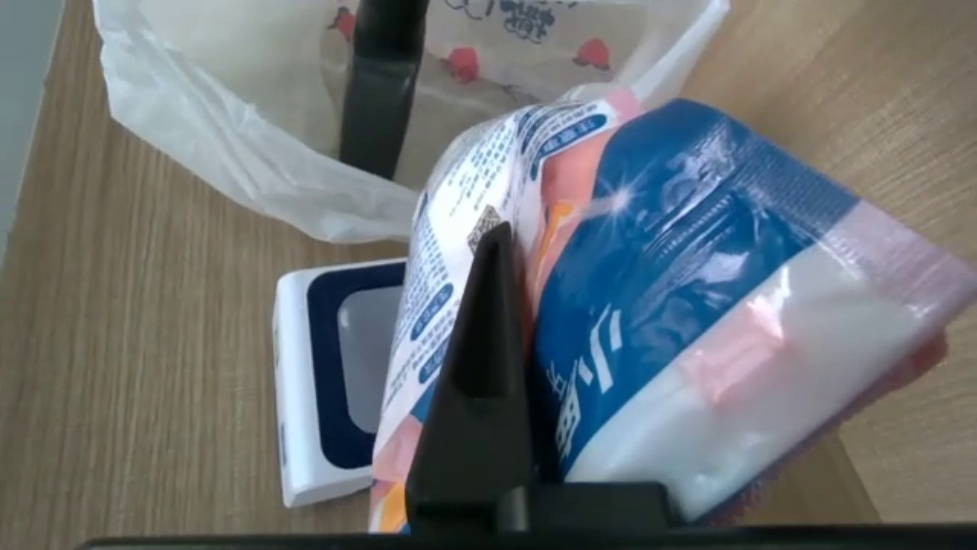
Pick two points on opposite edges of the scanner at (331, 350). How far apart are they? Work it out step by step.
Physical span ~ 9.9 cm
Endpoints: (314, 503), (341, 266)
Span in the image = sqrt((341 - 314)**2 + (503 - 266)**2) = 239 px
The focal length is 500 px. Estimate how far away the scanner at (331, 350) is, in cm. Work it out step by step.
Depth = focal length * physical span / span in the image = 500 * 9.9 / 239 = 20.7 cm
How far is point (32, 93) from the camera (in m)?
0.273
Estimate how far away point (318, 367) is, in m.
0.199
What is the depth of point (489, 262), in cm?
10.3
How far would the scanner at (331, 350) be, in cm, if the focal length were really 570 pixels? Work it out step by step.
Depth = focal length * physical span / span in the image = 570 * 9.9 / 239 = 23.6 cm
